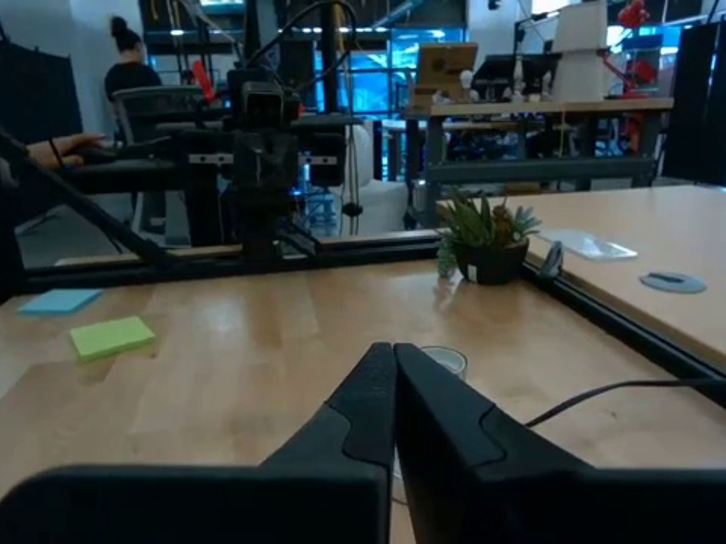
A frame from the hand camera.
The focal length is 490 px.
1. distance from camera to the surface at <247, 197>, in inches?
I'd say 27.6 inches.
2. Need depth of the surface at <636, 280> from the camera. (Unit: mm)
Its depth is about 683 millimeters.
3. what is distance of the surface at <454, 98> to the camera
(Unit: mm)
Roughly 2501 millimeters.
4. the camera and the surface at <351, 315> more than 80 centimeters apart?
no
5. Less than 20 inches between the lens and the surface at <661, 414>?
yes
